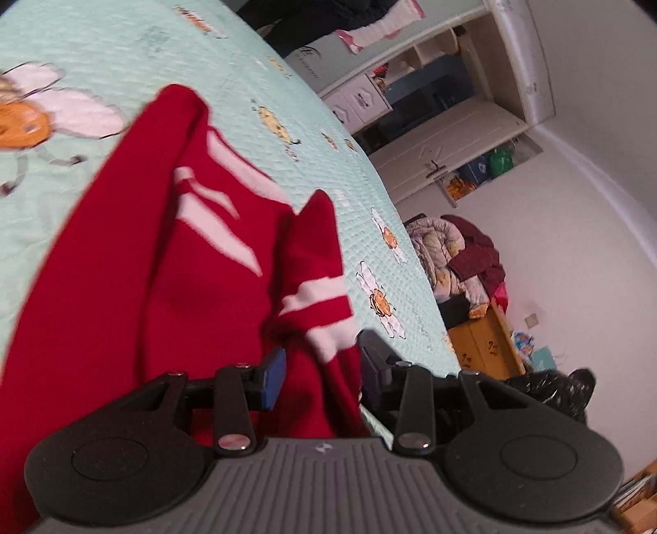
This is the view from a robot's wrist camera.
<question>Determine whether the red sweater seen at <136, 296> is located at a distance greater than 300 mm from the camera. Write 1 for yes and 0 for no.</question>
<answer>0</answer>
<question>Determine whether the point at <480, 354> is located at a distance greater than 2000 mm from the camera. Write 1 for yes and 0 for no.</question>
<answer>0</answer>
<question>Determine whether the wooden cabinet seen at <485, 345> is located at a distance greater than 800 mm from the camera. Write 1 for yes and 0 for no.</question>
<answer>1</answer>
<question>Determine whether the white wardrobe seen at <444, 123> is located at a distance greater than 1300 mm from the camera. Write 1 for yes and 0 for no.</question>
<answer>1</answer>
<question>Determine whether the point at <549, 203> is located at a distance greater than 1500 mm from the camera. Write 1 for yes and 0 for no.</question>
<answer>1</answer>
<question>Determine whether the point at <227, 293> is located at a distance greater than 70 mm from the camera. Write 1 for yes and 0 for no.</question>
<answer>1</answer>
